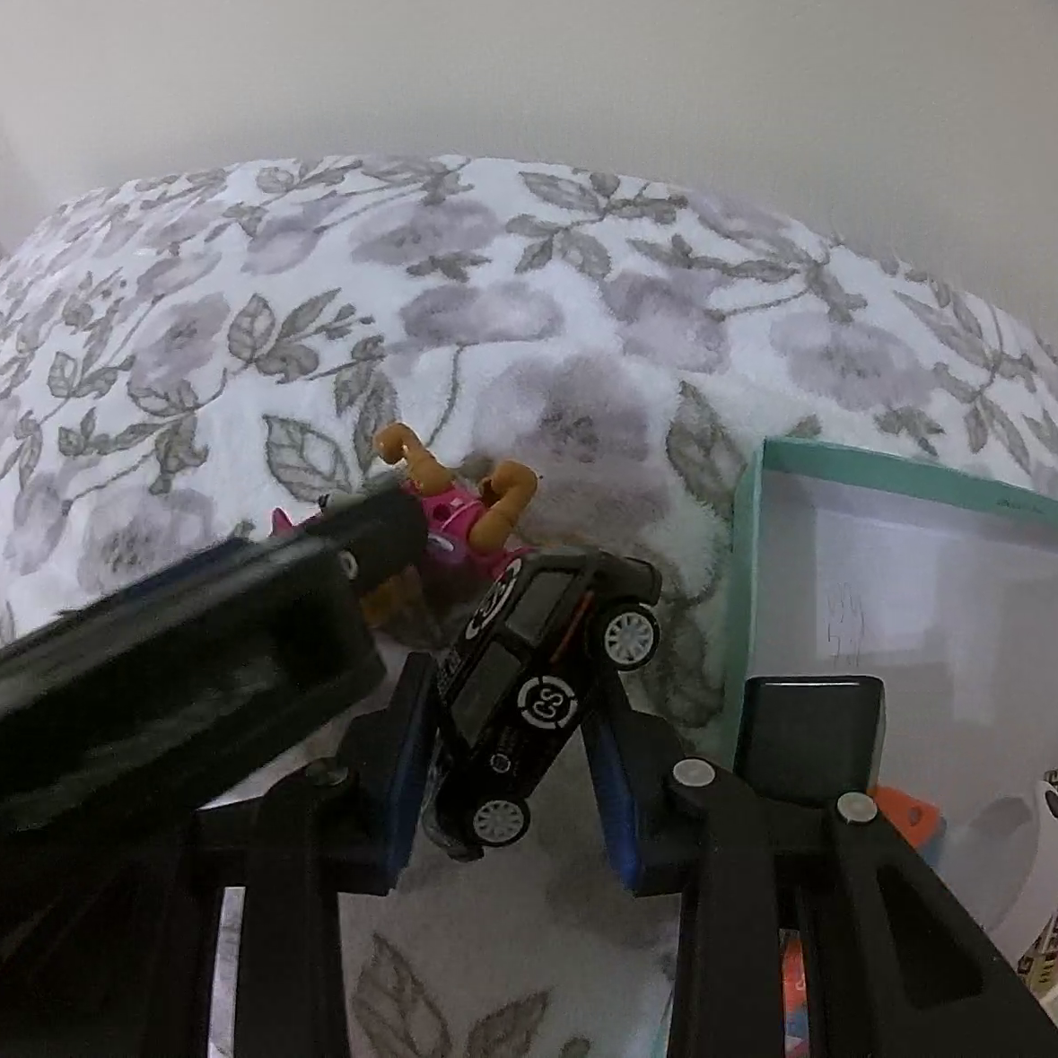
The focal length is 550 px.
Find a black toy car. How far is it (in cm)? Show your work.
Position in the image: (564, 614)
Edge pixels: (457, 641), (576, 728)
Span in the image = √((576 − 457)² + (728 − 641)²) = 147 px
True span ≈ 2.8 cm
Depth = focal length × true span / span in the image = 550 × 2.8 / 147 = 10.5 cm
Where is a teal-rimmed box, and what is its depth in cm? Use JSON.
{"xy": [784, 456], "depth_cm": 14.2}
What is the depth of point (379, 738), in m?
0.089
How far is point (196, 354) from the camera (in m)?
0.227
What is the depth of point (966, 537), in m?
0.145
